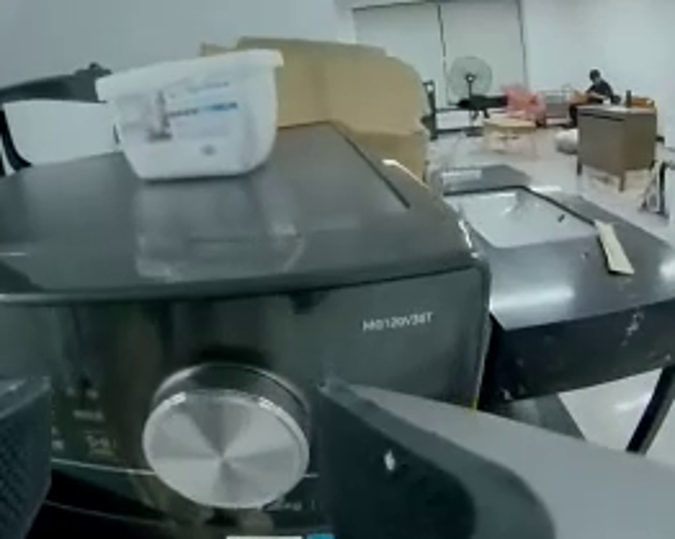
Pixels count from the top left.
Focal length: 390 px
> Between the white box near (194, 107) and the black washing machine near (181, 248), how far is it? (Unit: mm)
Approximately 188 mm.
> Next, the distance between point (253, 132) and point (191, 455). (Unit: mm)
Approximately 229 mm.
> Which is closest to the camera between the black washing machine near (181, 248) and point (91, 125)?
The black washing machine near (181, 248).
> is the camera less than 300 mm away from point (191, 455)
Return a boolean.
True
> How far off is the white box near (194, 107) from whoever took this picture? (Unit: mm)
Approximately 271 mm.
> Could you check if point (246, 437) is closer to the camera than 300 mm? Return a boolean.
True
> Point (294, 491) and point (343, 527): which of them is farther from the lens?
Point (294, 491).
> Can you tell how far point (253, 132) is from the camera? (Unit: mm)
Approximately 284 mm.
